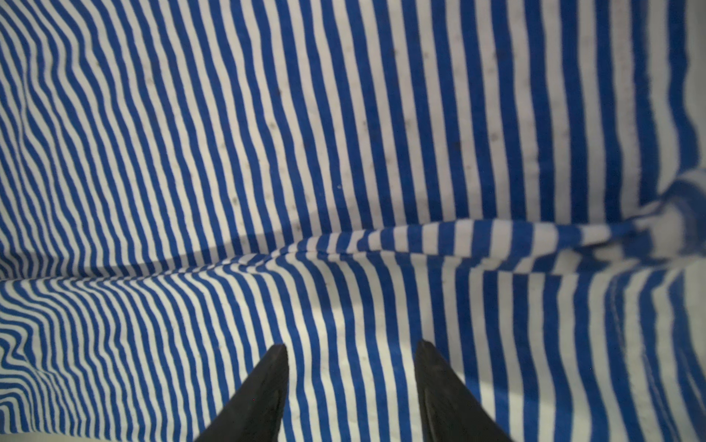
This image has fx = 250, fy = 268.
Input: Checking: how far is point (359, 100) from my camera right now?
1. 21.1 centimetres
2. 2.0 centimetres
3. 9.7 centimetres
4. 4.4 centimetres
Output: 3
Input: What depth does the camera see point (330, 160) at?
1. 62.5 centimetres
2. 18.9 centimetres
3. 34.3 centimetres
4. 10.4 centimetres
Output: 4
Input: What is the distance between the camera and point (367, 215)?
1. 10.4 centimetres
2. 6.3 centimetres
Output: 1
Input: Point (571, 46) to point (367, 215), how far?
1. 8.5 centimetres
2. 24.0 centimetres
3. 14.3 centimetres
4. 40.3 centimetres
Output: 1
